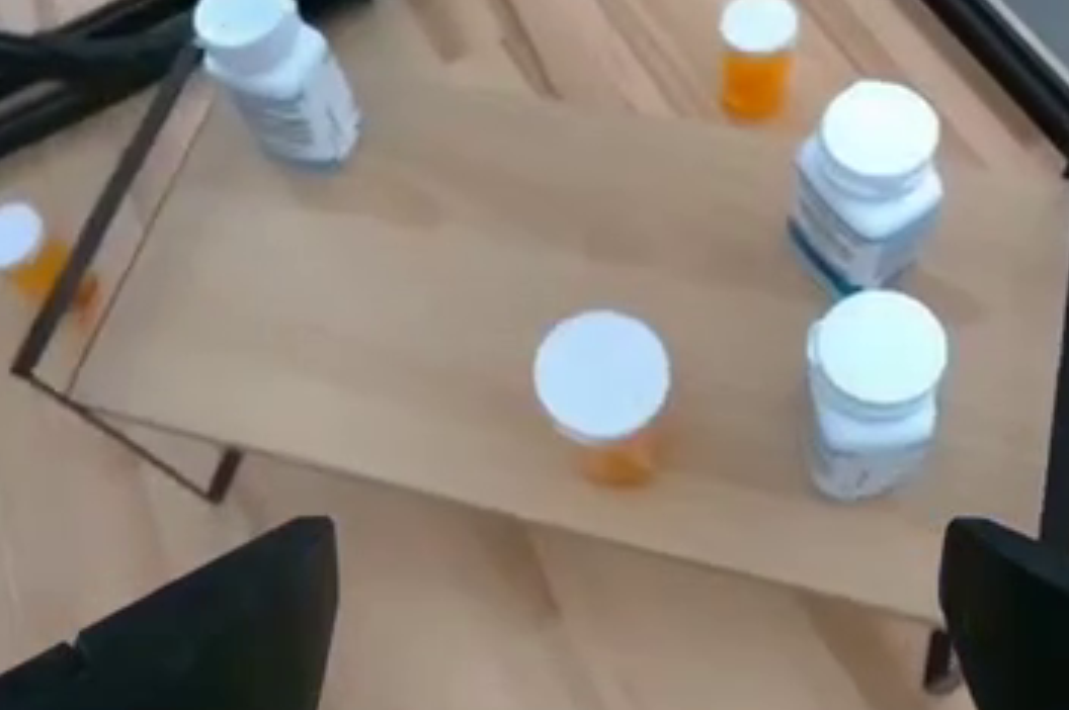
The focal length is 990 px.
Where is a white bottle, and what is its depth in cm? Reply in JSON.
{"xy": [879, 344], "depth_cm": 30.9}
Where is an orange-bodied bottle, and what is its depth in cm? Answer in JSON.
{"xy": [602, 374], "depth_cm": 32.7}
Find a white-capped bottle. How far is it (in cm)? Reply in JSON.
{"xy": [271, 59], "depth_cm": 40.3}
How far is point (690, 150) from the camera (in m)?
0.440
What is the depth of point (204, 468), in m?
0.574
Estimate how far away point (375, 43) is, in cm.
69.0
